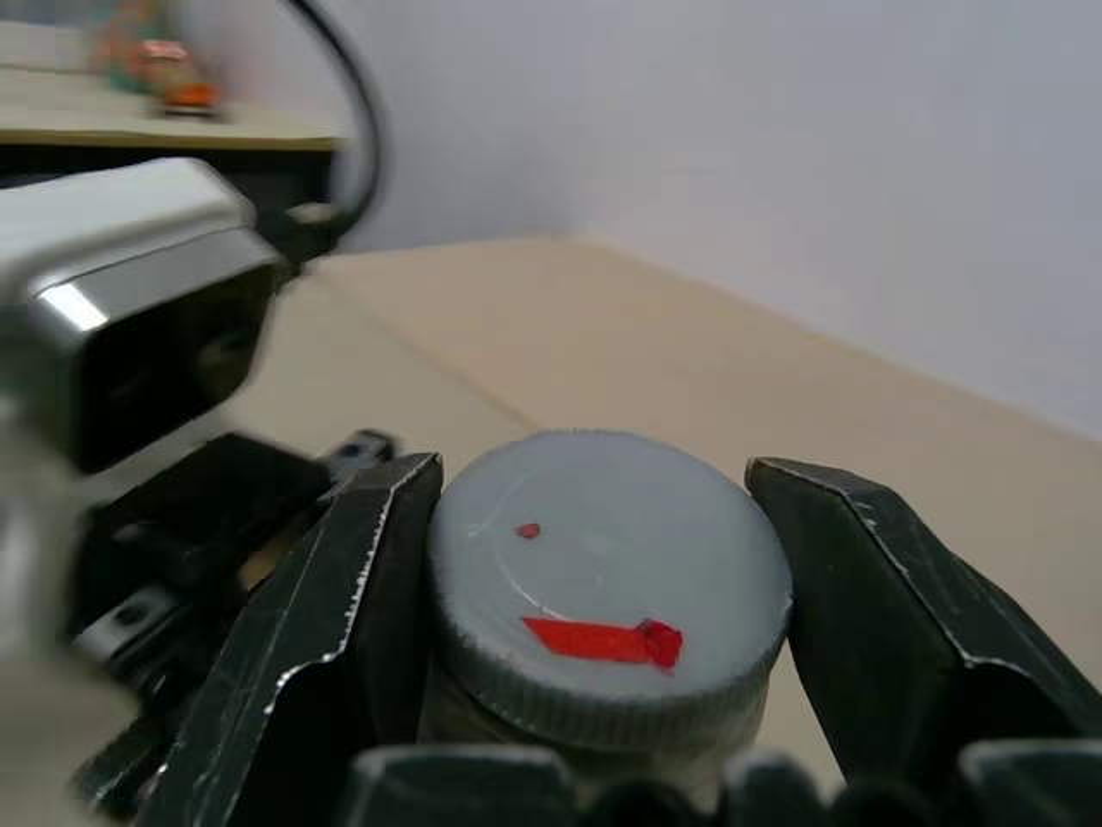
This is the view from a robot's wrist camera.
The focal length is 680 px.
For the lid, the width is 42 millimeters.
In this image, the depth of the lid is roughly 80 millimeters.
